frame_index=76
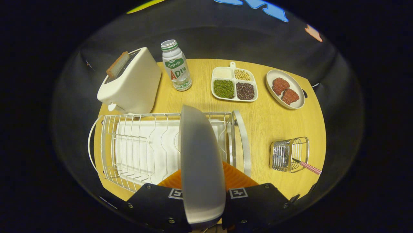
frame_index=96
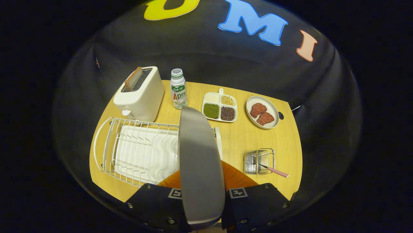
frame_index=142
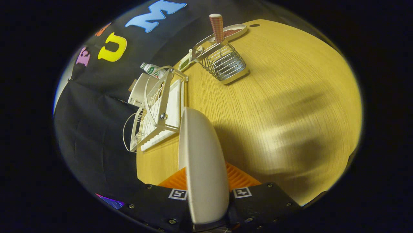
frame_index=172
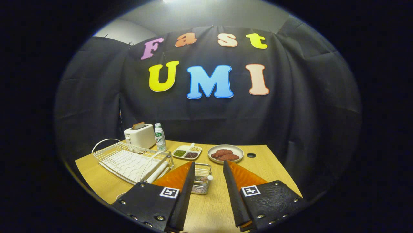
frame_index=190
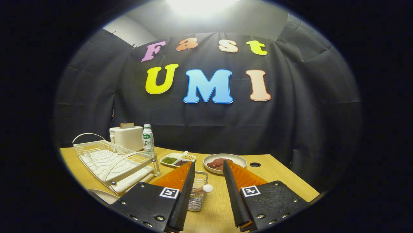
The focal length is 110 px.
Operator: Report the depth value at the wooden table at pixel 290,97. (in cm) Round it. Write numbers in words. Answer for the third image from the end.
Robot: Twelve centimetres.
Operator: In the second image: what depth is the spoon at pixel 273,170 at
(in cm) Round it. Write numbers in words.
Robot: Twenty-five centimetres.
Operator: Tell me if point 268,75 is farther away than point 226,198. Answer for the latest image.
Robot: Yes.
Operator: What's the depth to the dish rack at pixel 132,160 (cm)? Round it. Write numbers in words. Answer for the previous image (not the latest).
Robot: Forty-two centimetres.
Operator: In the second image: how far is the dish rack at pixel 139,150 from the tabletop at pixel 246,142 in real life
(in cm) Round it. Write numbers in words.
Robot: Forty-two centimetres.
